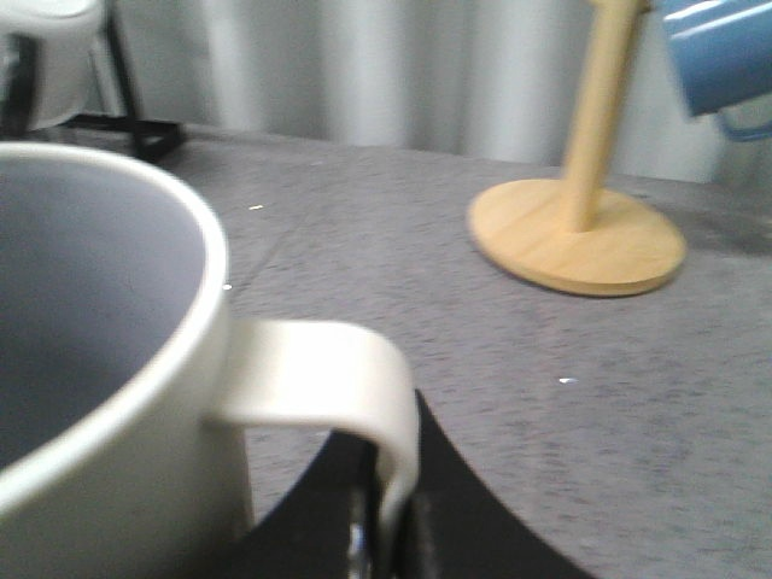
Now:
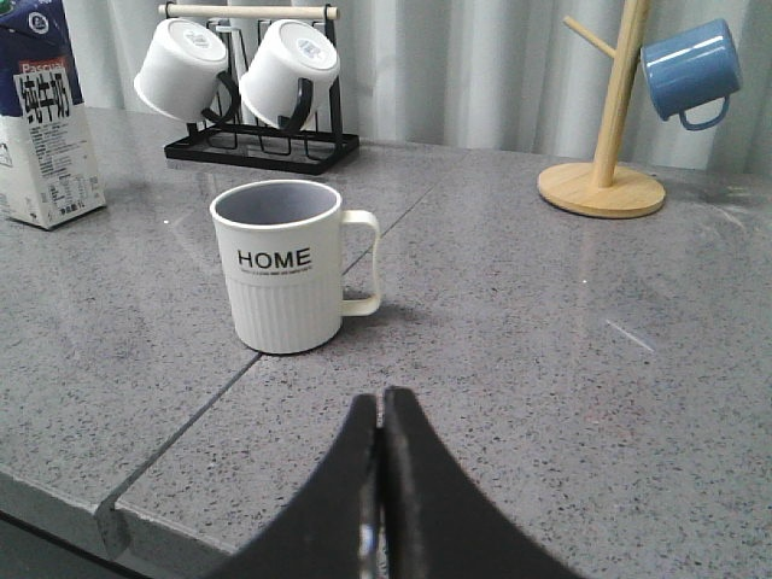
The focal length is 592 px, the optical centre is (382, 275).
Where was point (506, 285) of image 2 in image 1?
hidden
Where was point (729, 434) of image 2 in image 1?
out of view
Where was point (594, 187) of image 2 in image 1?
[565, 232]
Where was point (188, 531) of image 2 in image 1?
out of view
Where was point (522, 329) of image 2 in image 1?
out of view
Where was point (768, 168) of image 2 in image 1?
out of view
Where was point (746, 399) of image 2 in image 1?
out of view
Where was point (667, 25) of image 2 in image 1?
out of view
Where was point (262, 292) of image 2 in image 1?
out of view
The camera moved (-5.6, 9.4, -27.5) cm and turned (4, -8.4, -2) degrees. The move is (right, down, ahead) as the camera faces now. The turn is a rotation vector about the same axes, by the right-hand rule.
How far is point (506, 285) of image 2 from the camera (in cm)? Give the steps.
Same point in image 1: hidden, so can't triangulate
Depth by eye ~ 47.3 cm
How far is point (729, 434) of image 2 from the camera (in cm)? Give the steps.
Same point in image 1: out of view, so can't triangulate
Depth by eye ~ 32.6 cm
